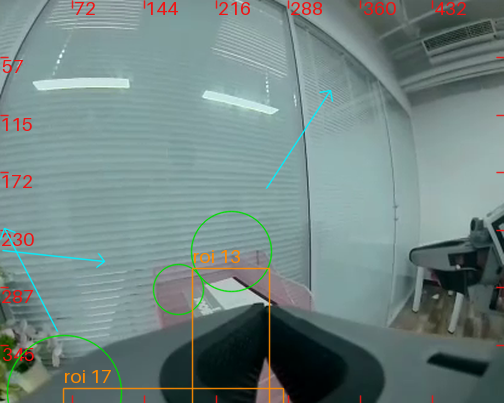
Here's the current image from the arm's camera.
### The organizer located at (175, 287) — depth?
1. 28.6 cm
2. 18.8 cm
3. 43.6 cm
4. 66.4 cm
3.

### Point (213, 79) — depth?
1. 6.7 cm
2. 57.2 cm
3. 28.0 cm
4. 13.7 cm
2.

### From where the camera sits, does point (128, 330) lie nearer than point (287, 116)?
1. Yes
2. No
1.

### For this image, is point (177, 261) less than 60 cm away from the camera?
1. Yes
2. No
1.

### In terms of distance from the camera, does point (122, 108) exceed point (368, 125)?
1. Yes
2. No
2.

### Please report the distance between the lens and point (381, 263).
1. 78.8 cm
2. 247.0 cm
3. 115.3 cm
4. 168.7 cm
3.

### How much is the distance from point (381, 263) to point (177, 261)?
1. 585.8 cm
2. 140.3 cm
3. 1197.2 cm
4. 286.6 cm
2.

